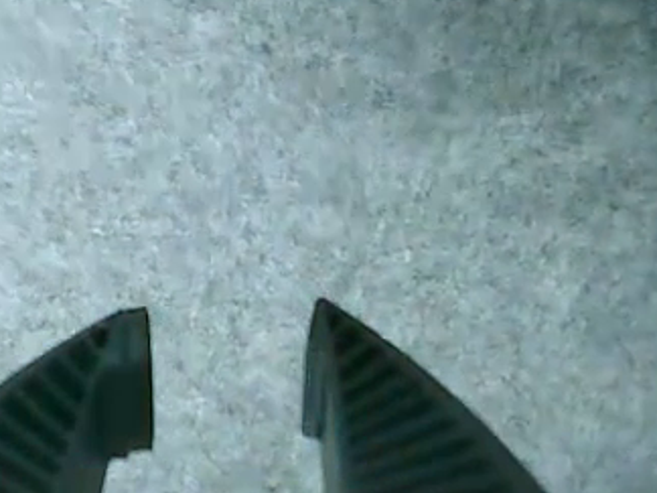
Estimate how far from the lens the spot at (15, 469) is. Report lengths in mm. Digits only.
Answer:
96
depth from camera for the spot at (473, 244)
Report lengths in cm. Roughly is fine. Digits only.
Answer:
24
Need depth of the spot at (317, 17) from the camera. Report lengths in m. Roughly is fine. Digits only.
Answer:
0.22
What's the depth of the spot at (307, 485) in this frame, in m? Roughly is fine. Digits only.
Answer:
0.26
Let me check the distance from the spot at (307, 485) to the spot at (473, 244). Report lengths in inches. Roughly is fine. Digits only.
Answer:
3
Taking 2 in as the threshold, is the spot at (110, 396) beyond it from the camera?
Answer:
Yes.
